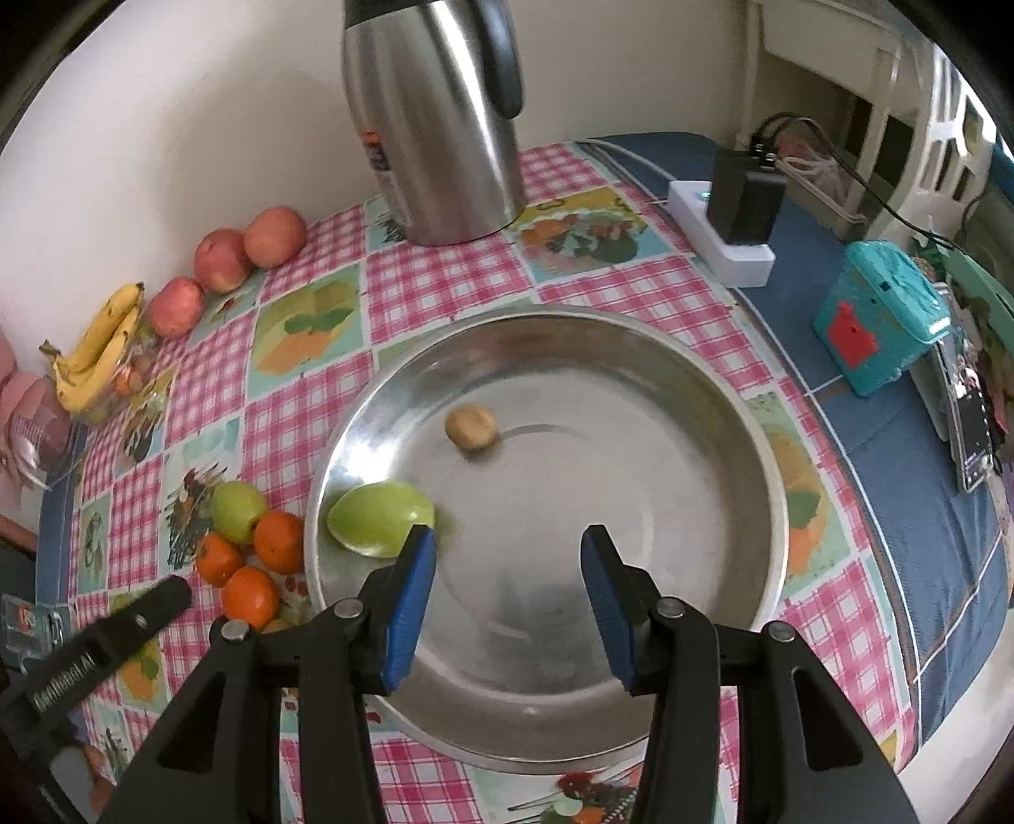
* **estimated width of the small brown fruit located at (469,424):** 1.1in
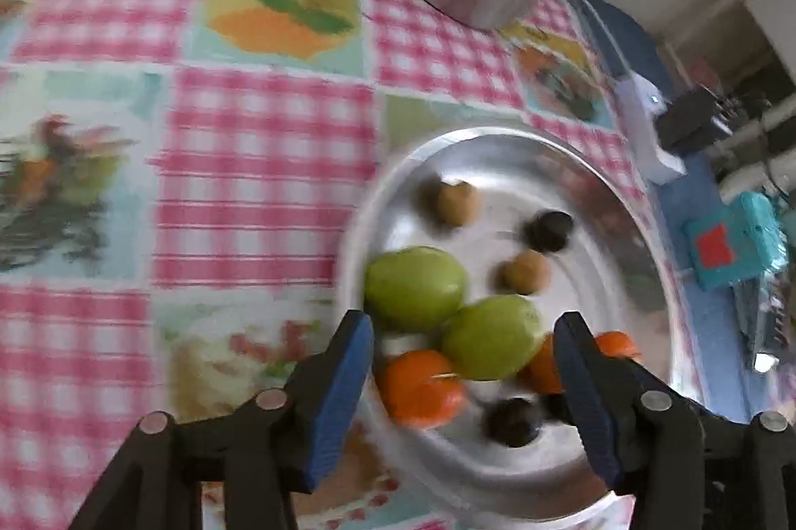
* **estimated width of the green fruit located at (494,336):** 1.8in
